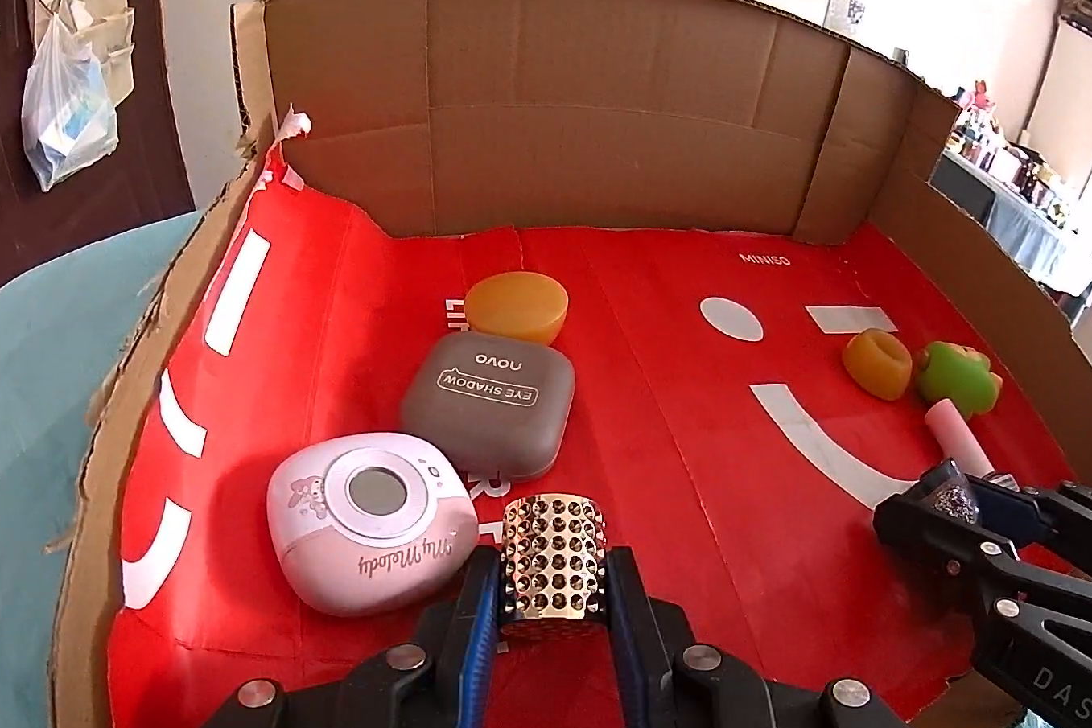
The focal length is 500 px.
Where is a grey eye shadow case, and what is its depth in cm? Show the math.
Pixel: (489, 400)
Opposite edges: (408, 389), (565, 422)
Span in pixels = sqrt((565 - 408)^2 + (422 - 389)^2) = 160 px
Real span ≈ 4.8 cm
Distance from the camera = focal length * real span / span in pixels = 500 * 4.8 / 160 = 15.0 cm
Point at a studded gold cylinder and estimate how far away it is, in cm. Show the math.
Pixel: (552, 534)
Opposite edges: (505, 566), (602, 567)
Span in pixels = sqrt((602 - 505)^2 + (567 - 566)^2) = 97 px
Real span ≈ 2.2 cm
Distance from the camera = focal length * real span / span in pixels = 500 * 2.2 / 97 = 11.3 cm
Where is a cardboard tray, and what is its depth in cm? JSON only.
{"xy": [463, 95], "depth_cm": 17.7}
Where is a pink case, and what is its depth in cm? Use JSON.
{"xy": [355, 560], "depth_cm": 10.0}
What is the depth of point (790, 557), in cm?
13.9
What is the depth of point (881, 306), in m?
0.245
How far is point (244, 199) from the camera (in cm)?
13.5
